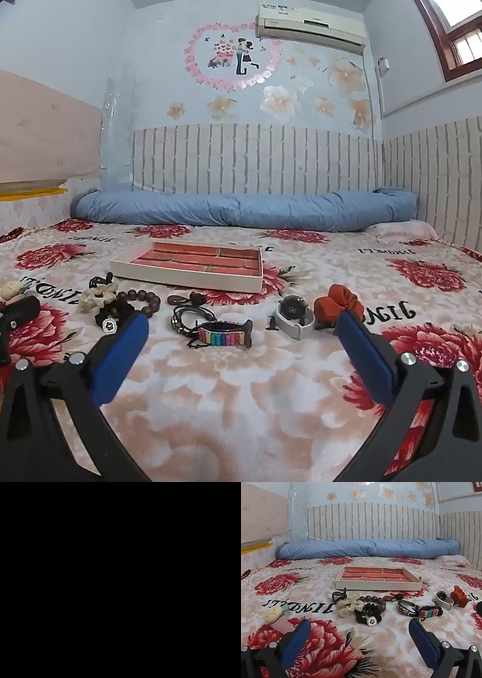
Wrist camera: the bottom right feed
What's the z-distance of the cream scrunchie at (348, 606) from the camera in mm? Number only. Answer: 287
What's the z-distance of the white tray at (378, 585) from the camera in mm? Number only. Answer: 417
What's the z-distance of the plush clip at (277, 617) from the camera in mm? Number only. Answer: 213
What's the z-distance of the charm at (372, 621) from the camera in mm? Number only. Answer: 257
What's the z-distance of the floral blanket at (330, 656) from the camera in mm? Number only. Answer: 165
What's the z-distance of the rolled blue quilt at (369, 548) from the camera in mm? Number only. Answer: 1034
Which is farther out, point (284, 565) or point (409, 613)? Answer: point (284, 565)
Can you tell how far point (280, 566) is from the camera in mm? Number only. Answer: 861
